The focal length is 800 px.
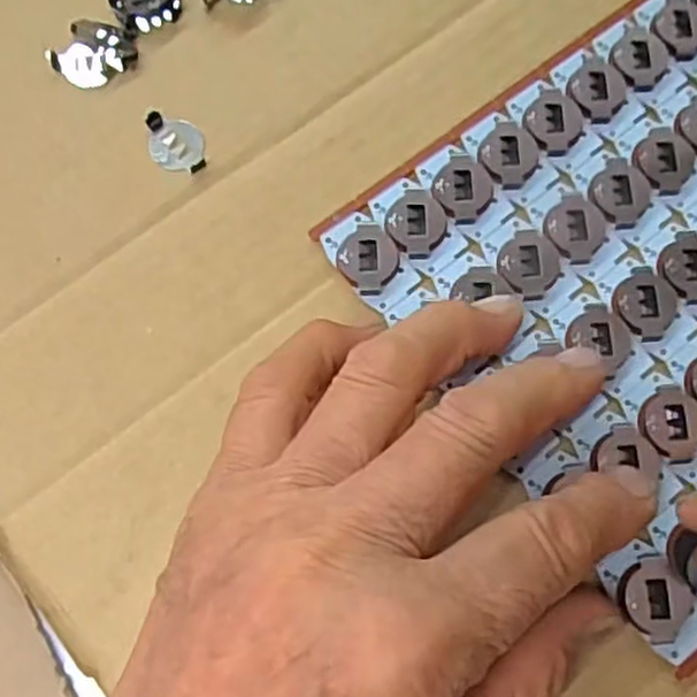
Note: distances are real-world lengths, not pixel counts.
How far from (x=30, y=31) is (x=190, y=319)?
0.358 ft

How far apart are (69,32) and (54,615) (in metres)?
0.17

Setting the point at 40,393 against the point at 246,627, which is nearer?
the point at 246,627

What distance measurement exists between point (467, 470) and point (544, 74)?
141mm

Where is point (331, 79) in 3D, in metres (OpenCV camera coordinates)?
(-0.005, -0.085, 0.253)

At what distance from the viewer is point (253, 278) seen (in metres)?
0.23

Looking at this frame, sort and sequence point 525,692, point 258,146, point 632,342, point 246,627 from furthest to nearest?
point 258,146 > point 632,342 > point 525,692 > point 246,627

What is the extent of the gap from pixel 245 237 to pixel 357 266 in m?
0.04

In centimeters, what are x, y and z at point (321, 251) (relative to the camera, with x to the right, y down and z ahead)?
(-0.8, -2.9, 23.6)

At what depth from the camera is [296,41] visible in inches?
10.11

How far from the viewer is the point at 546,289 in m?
0.23

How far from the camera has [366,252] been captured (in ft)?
0.76

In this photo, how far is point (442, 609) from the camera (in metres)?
0.15

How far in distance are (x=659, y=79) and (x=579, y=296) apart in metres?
0.08

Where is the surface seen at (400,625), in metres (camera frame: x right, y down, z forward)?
(0.009, 0.049, 0.141)

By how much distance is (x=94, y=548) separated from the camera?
0.21 meters

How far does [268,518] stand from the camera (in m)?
0.17

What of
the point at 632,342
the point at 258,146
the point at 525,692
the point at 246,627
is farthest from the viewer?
the point at 258,146

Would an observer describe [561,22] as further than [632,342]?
Yes

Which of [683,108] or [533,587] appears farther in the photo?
[683,108]

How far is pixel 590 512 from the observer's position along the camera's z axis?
7.01 inches

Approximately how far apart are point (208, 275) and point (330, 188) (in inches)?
1.77

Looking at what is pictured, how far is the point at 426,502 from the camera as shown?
0.536 feet
